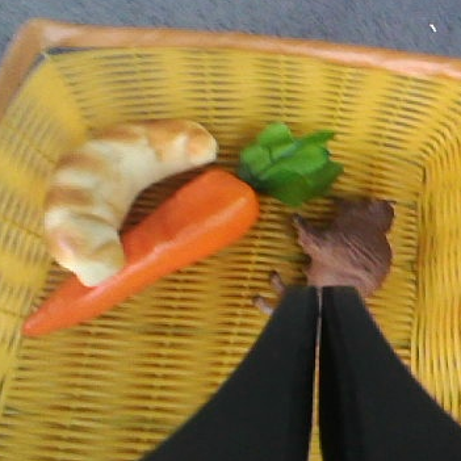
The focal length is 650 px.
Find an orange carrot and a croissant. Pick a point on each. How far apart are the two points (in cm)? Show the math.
Orange carrot: pixel (213, 210), depth ≈ 35.6 cm
Croissant: pixel (96, 181), depth ≈ 34.6 cm
Offset across the image ≈ 6.3 cm
Depth offset = 35.6 − 34.6 = 1.0 cm
Straight-line distance = √(offset across the image² + depth offset²) = √(6.3² + 1.0²) = 6.4 cm
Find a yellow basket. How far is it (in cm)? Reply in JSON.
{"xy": [15, 420], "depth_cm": 33.6}
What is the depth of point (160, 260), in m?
0.350
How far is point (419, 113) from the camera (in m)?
0.399
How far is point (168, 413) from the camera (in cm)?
34.6
